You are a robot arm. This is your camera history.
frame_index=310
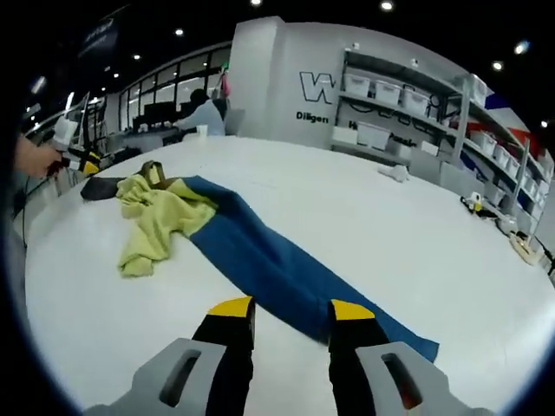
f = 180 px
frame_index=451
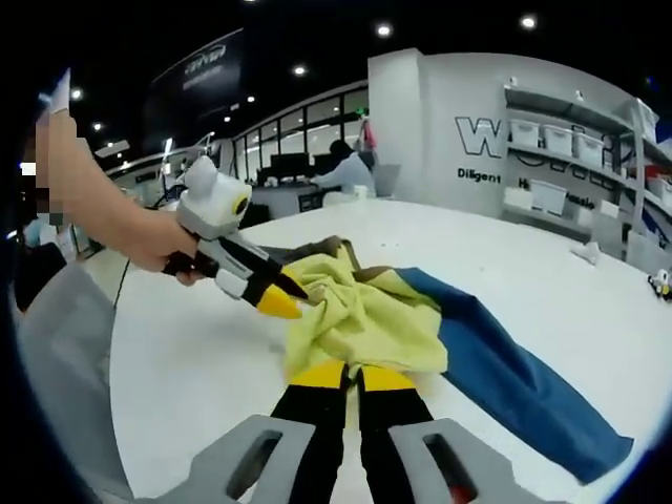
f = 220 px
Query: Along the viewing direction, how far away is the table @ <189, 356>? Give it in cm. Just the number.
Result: 20.3
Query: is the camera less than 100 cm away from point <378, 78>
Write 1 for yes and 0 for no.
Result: 0
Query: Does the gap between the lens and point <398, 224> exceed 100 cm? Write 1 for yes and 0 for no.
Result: 0
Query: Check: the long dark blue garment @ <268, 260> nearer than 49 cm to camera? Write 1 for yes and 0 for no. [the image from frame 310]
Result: 1
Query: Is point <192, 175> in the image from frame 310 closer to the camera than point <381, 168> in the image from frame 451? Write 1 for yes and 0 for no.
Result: 1
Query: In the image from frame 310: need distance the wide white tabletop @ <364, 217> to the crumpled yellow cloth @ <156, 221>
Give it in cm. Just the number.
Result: 34.3
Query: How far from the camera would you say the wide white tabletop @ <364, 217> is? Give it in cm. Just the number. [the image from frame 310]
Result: 32.9
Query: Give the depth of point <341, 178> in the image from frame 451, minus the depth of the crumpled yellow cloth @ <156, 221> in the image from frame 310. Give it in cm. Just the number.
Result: 195.3
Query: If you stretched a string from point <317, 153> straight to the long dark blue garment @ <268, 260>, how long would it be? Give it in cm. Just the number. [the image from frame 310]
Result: 69.1
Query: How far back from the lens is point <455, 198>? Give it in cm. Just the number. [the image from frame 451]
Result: 235.5
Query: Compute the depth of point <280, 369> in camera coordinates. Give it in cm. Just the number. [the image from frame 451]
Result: 20.3
